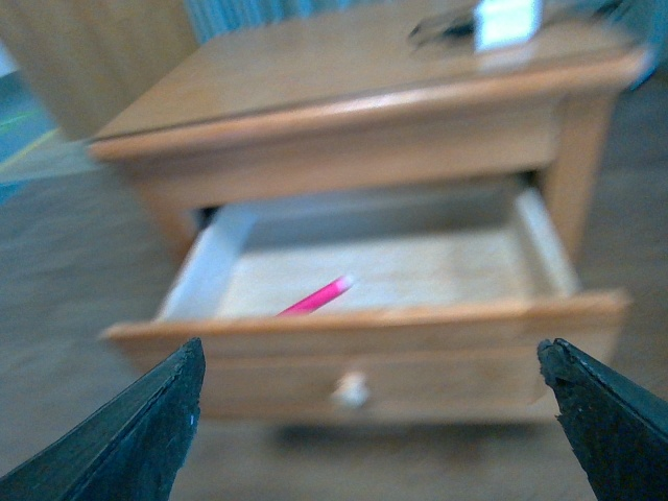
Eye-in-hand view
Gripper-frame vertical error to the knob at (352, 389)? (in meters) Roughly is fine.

For the arm to point straight at the knob at (352, 389), its up/down shift in the gripper's frame is 0.18 m down.

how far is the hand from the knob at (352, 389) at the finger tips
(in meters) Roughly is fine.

Straight-line range from the fingertips to the knob at (352, 389): 0.24 m.

